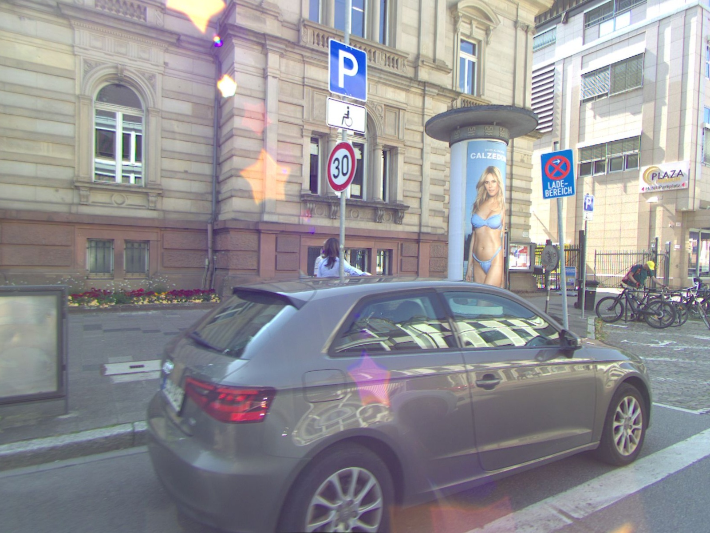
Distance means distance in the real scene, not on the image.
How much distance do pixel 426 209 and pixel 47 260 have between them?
10704 mm

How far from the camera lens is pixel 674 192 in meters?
24.0

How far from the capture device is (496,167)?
9524mm

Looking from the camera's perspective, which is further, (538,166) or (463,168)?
(463,168)

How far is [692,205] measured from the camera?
2403 cm

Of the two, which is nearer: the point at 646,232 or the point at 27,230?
the point at 27,230

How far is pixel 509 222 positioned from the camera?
18.7 m

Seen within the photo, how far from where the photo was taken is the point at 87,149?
34.0 ft

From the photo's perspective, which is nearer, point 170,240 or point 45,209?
point 45,209

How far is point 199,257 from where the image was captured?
38.4 feet

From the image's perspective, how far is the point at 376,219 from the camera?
13119 mm

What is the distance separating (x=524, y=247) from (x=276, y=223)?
38.9ft

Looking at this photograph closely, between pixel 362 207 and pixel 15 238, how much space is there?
8672mm

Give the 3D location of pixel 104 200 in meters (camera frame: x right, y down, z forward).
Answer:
(-6.16, -1.54, 10.48)

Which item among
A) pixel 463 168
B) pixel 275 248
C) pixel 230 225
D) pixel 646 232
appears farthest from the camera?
pixel 646 232

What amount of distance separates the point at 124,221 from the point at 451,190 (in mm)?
7888

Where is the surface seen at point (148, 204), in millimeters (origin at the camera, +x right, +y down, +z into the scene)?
(-5267, -1516, 10923)

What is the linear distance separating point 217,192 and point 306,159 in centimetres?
706

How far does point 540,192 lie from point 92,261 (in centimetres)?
1016

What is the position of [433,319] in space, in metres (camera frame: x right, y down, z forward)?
(0.46, 0.30, 2.60)

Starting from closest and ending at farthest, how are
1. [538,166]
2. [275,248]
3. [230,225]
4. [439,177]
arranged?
[538,166]
[230,225]
[275,248]
[439,177]

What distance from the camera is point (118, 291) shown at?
31.8 ft

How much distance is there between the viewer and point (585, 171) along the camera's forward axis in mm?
28021
